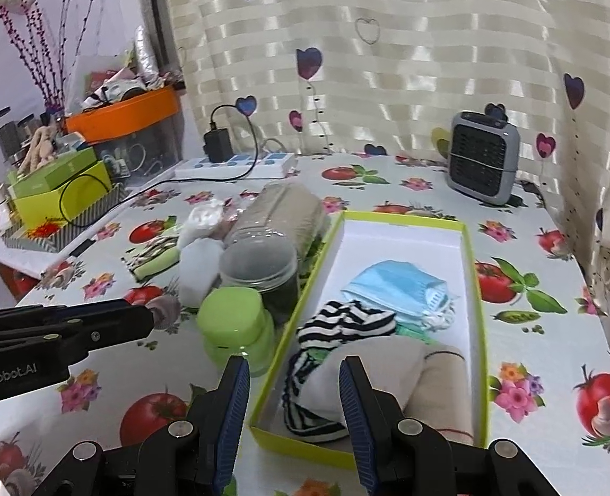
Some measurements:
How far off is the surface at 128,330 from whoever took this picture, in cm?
about 15.5 centimeters
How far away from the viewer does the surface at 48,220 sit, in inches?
about 22.4 inches
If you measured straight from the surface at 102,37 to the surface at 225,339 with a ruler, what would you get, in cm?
about 99.5 centimeters
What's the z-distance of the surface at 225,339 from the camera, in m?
about 0.222 meters
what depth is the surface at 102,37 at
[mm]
about 677 millimeters
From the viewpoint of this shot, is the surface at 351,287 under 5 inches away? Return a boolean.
false
